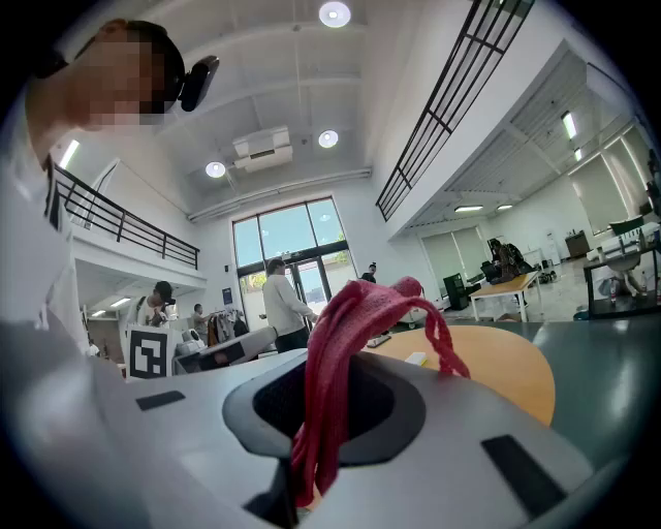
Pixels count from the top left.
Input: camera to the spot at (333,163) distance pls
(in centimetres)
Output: Estimated at 401.4cm.
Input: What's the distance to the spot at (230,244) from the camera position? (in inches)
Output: I'd estimate 152.4in.
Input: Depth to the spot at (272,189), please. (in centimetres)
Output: The camera is 373.8cm from the spot at (272,189).
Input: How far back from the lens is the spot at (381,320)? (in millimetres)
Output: 81mm.
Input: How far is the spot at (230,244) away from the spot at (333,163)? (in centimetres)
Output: roughly 364.6cm
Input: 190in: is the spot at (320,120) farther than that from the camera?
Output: no
